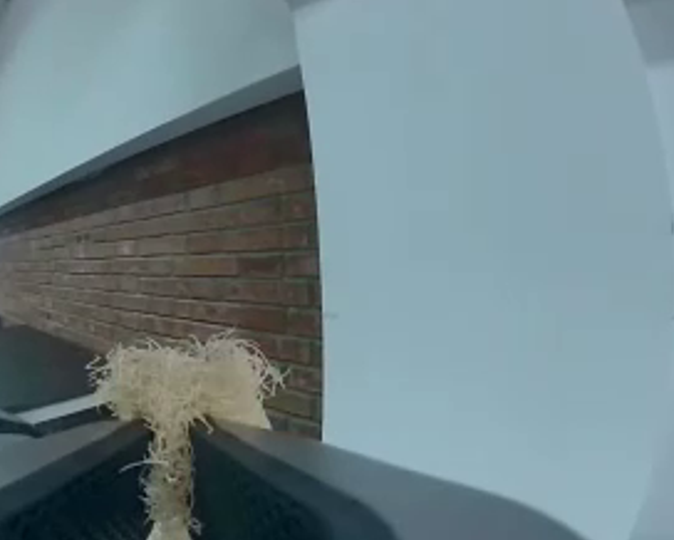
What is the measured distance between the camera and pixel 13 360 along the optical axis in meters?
0.896

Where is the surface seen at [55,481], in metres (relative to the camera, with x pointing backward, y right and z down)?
(-0.054, -0.050, 0.044)

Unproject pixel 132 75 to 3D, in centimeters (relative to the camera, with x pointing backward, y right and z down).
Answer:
(-71.6, -45.1, -46.9)

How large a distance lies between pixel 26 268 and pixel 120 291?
89.9cm

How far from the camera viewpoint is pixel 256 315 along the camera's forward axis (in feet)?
2.637

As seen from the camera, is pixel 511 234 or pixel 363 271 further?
pixel 363 271

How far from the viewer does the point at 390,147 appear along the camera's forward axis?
0.456 m

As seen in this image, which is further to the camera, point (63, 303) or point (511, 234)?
point (63, 303)

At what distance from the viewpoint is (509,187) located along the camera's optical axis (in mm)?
402

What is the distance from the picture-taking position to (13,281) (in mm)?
1473

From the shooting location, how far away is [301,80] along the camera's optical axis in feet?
1.976

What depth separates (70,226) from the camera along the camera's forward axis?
113.4cm

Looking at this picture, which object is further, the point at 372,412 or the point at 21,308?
the point at 21,308

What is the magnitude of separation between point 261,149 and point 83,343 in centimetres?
101.9

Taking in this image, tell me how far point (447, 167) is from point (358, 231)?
13.2 cm

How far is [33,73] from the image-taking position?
98.4 cm

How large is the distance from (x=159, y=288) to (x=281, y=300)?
39.4 cm

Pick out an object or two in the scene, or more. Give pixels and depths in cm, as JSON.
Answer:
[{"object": "tuft", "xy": [179, 400], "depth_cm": 10.1}]
